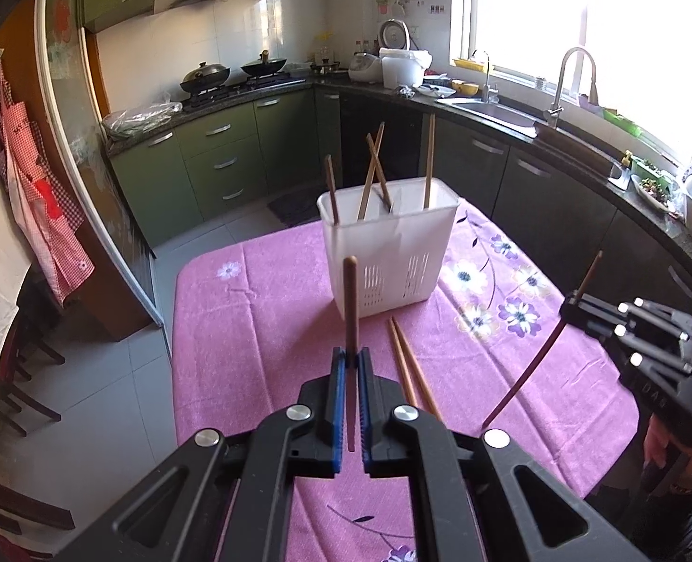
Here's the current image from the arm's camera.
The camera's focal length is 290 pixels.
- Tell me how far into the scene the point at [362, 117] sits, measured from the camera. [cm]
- around 133.4 centimetres
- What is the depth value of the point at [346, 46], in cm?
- around 162.5 centimetres
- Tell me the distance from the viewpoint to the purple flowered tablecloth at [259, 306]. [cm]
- around 40.7 centimetres
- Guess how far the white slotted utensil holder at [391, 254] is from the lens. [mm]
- around 311 millimetres
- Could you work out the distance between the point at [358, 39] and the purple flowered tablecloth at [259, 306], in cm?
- around 206.9 centimetres
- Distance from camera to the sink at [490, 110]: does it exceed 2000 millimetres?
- nope
